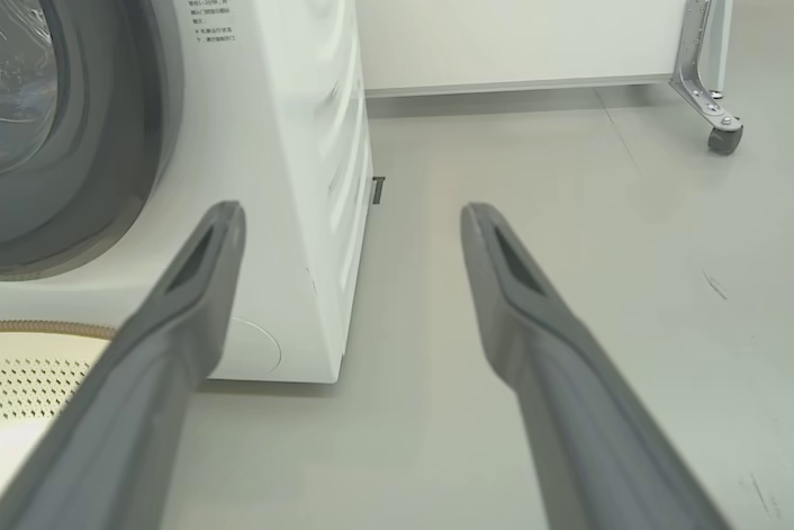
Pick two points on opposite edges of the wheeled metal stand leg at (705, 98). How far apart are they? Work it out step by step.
Real size ≈ 25.7 cm
Edge pixels: (684, 13), (720, 154)
Apparent size = √((720 − 684)² + (154 − 13)²) = 146 px
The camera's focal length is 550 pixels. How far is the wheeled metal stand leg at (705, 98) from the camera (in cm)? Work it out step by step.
Distance from the camera = focal length × real size / apparent size = 550 × 25.7 / 146 = 96.8 cm
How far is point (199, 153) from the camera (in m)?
0.453
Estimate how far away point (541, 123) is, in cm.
109.3
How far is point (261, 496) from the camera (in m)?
0.552
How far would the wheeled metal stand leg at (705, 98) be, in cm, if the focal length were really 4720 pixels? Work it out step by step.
Distance from the camera = focal length × real size / apparent size = 4720 × 25.7 / 146 = 830.8 cm
